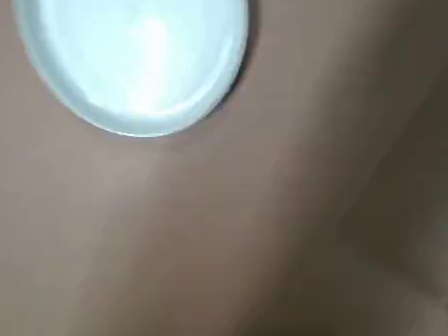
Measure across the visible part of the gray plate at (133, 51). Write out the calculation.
Actual span ≈ 18.3 cm
Edges: (29, 57), (245, 57)
Span in the image = 245 - 29 = 216 px
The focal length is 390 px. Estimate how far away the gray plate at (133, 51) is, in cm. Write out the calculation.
Depth = focal length * actual span / span in the image = 390 * 18.3 / 216 = 33.0 cm
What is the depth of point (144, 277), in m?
0.43
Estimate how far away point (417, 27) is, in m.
0.30
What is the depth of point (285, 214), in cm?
37.8
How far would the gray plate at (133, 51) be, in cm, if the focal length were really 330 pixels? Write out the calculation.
Depth = focal length * actual span / span in the image = 330 * 18.3 / 216 = 28.0 cm
